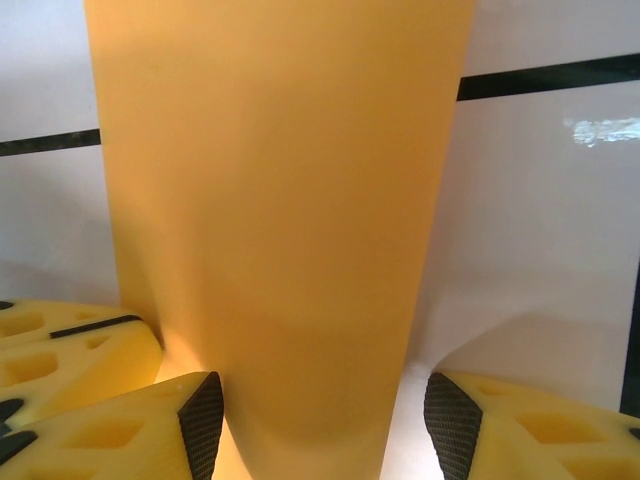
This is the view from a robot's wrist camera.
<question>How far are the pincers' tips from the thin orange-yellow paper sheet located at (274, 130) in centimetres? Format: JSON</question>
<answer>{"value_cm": 6.0}</answer>
